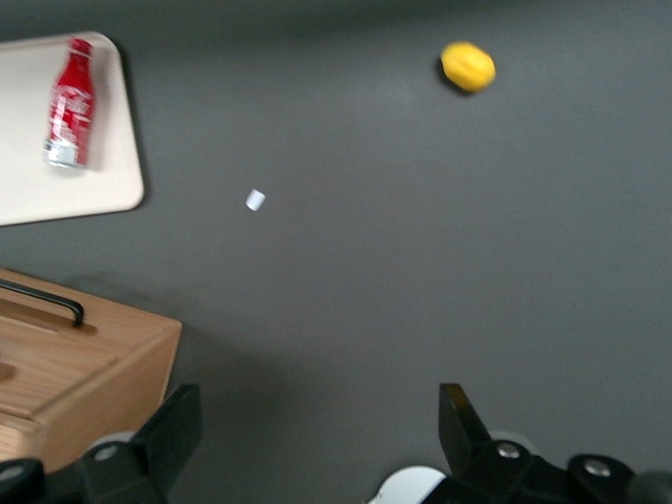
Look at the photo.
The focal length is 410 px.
Which one is closer up, point <109, 448> or point <369, 350>? -> point <109, 448>
what's the real distance point <369, 350> to point <393, 208> -> approximately 9.2 in
What distance separates point <384, 415> from the camera? -> approximately 26.7 in
